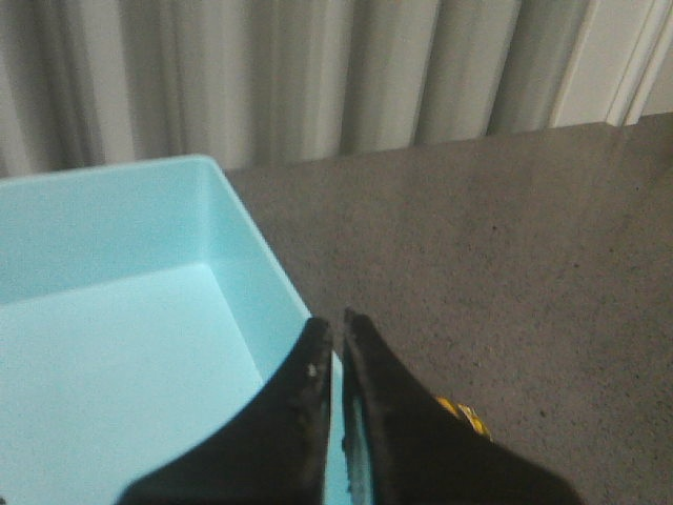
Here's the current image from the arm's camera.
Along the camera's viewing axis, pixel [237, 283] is 376 millimeters out.
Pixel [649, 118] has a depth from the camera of 900 millimeters.
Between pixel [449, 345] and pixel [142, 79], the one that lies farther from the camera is pixel [142, 79].
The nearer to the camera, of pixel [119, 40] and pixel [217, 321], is pixel [217, 321].
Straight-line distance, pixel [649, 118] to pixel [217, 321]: 846 millimeters.
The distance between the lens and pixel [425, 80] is 679 millimeters.
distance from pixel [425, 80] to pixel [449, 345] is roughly 392 millimeters
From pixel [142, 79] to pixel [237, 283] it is 266 millimeters.
